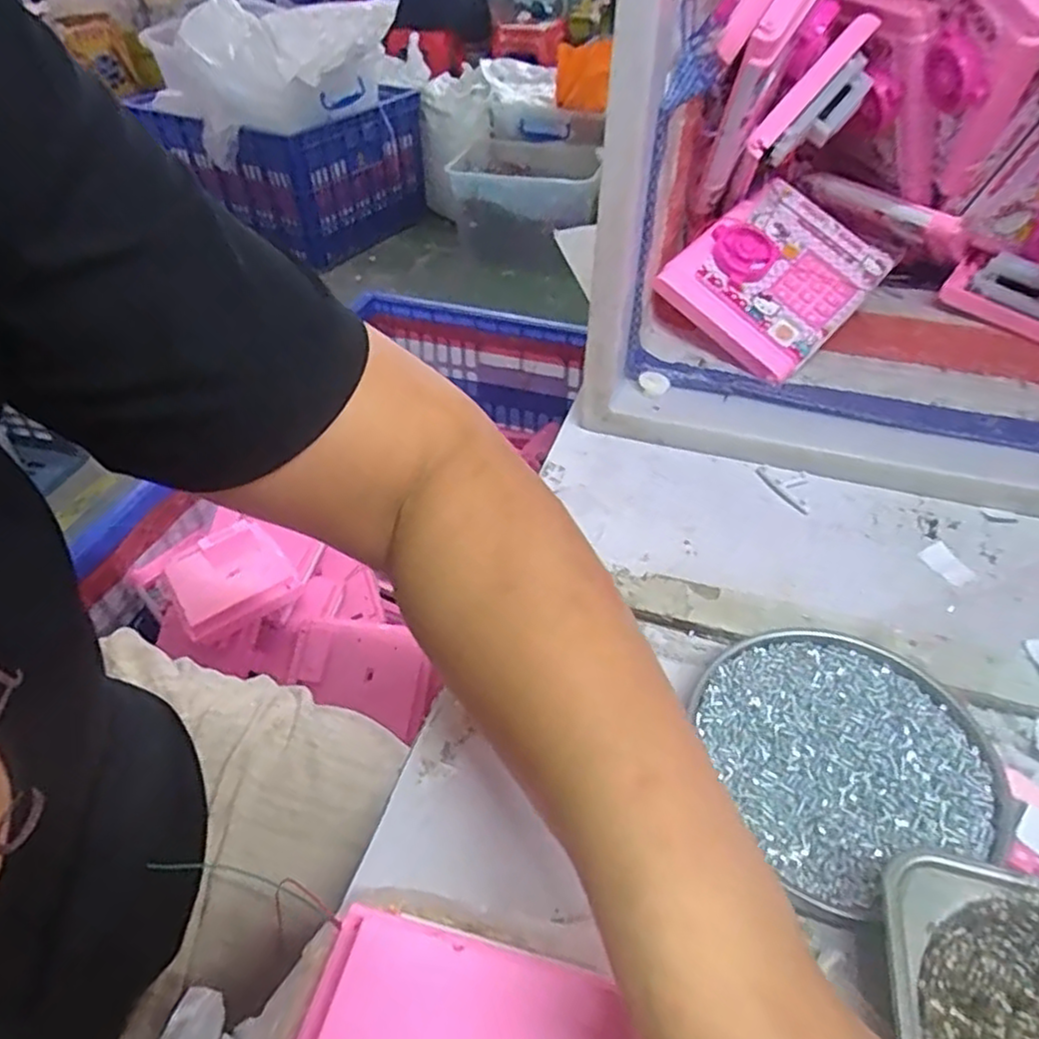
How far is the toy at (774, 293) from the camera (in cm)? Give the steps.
Edges: (825, 212), (714, 342)
Real size ≈ 13.9 cm
Size in the image = √((825 - 714)² + (342 - 212)²) = 171 px
Focal length ≈ 690 px
Depth = focal length × real size / size in the image = 690 × 13.9 / 171 = 56.1 cm
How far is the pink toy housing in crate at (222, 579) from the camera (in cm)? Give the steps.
Edges: (174, 607), (282, 549)
Real size ≈ 14.4 cm
Size in the image = √((282 - 174)² + (607 - 549)²) = 123 px
Depth = focal length × real size / size in the image = 690 × 14.4 / 123 = 80.8 cm
